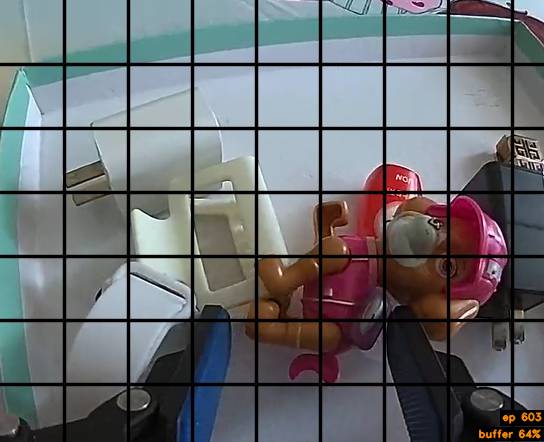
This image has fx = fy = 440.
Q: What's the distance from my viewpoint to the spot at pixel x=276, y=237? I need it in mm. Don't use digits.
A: one hundred thirty-eight millimetres
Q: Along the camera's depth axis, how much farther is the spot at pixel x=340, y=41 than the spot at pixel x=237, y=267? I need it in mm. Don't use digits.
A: seventy-four millimetres
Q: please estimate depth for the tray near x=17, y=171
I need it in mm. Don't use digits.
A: one hundred fifty-eight millimetres
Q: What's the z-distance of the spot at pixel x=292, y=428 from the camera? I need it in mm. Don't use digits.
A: one hundred thirty-eight millimetres
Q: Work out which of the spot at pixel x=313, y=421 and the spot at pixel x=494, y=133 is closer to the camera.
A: the spot at pixel x=313, y=421
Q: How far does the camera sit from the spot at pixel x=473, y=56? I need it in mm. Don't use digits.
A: two hundred forty-three millimetres
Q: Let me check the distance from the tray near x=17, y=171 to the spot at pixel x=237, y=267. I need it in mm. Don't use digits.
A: one hundred one millimetres
